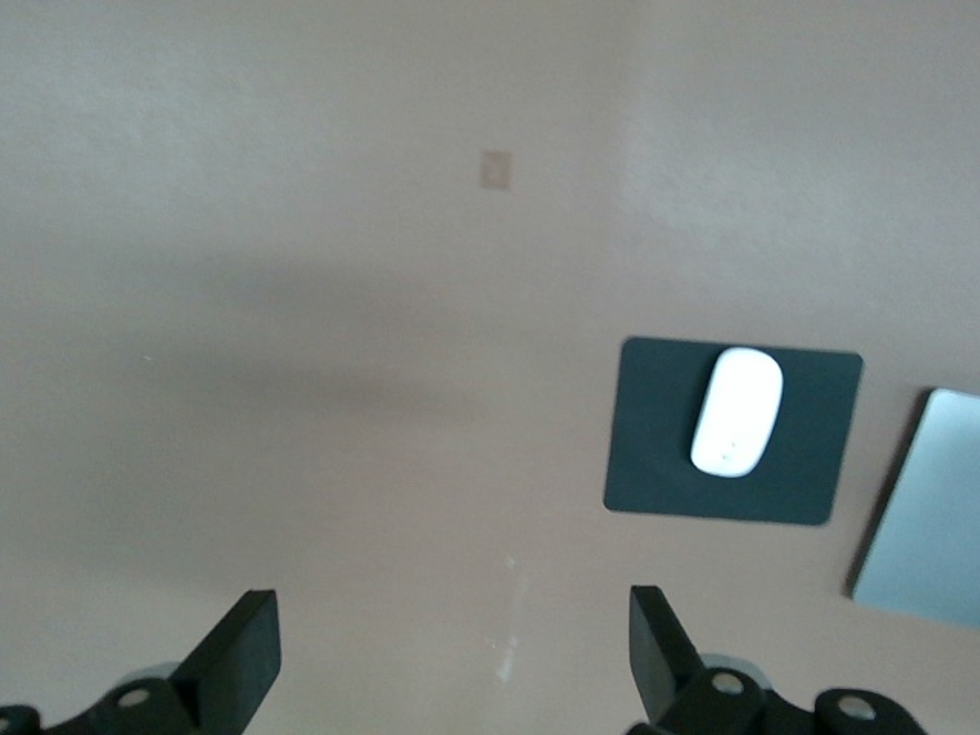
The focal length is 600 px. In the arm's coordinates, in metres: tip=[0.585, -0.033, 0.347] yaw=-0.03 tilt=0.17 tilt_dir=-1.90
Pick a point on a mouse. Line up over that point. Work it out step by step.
Mouse: pixel (735, 411)
Going straight down, the gripper lands at: (503, 344)
Gap right in the image: about 0.197 m
Gap up in the image: about -0.056 m
Image right, in the arm's axes = (cos(yaw), sin(yaw)) = (cos(-0.03), sin(-0.03)) = (1.000, -0.030)
Image up, in the arm's axes = (-sin(yaw), cos(yaw)) = (0.030, 1.000)
Move = gap right * image right + gap up * image up = 0.197 * (1.000, -0.030) + (-0.056) * (0.030, 1.000) = (0.195, -0.062) m
New position = tip + move = (0.585, -0.033) + (0.195, -0.062) = (0.780, -0.095) m
Length of the move = sqrt(0.195^2 + (-0.062)^2) = 0.205 m
Lined up already (within 0.02 m)? 0.205 >= 0.02, so no
